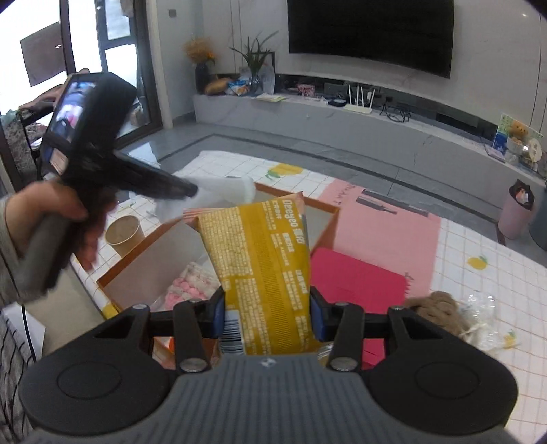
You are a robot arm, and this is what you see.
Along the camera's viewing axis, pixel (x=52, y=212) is one hundred twenty-seven millimetres out.
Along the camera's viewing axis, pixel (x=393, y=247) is four hundred fifty-four millimetres out.
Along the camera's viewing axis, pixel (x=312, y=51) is one thousand five hundred forty-six millimetres out.
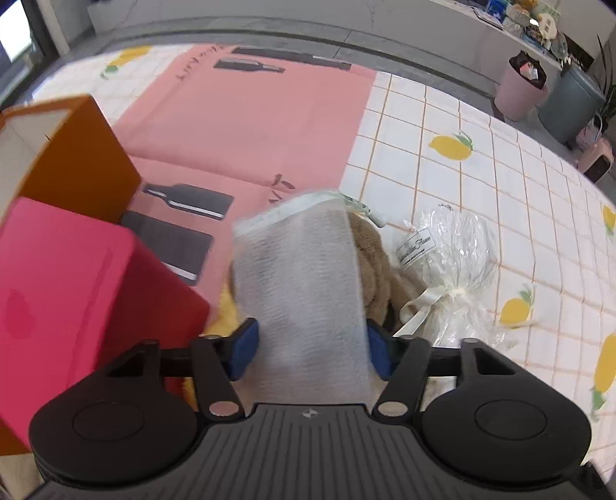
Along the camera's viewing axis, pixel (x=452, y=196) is two hundred forty-six millimetres out.
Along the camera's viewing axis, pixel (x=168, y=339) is one hundred thirty-two millimetres out.
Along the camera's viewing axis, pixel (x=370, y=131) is two hundred sixty-nine millimetres out.
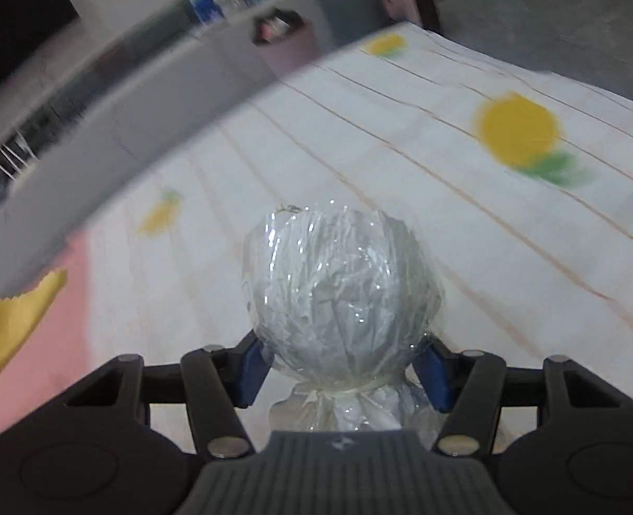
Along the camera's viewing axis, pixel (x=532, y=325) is one hundred eighty-one millimetres out.
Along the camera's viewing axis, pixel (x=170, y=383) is eighty-seven millimetres out.
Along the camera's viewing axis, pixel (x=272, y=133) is three hundred ninety-two millimetres out.
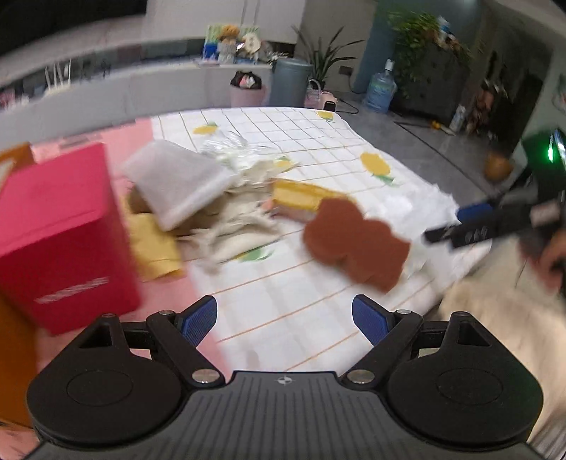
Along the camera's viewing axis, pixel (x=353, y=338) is two hundred thirty-eight millimetres out.
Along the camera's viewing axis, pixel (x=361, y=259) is two hundred sixty-eight millimetres out.
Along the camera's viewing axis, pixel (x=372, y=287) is two hundred eighty-five millimetres out.
